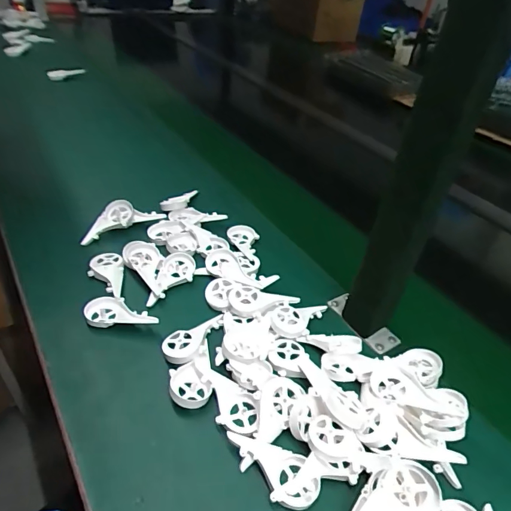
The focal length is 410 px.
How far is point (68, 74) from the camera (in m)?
1.074
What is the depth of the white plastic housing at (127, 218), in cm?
64.1
